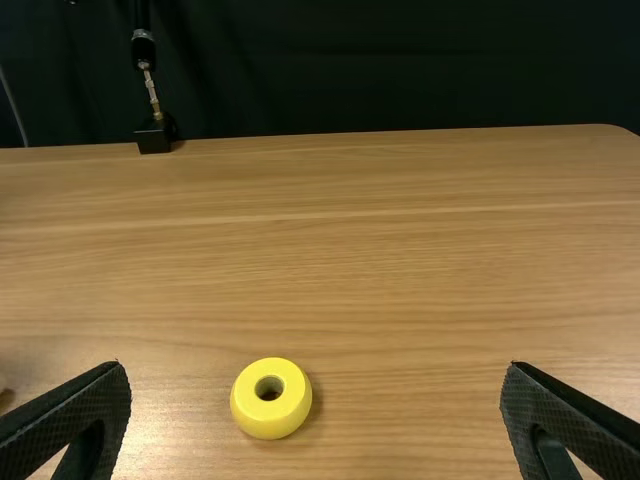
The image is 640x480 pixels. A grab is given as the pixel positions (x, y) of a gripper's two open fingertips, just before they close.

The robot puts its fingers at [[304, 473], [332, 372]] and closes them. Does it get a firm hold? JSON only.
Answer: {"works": false, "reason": "slips"}

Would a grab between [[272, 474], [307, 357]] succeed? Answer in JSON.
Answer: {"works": true}

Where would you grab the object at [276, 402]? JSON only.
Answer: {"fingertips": [[216, 419], [328, 391]]}

